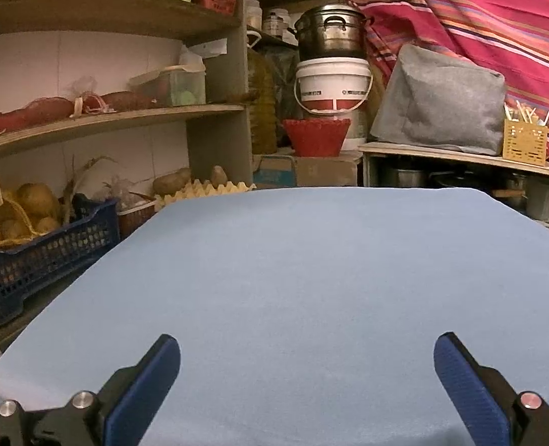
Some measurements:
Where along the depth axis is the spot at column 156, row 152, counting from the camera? About 38 inches
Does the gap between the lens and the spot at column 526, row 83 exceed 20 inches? Yes
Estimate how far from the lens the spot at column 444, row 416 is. About 5 inches
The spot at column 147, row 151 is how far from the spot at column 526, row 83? About 56 inches
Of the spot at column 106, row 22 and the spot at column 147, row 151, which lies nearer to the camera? The spot at column 106, row 22
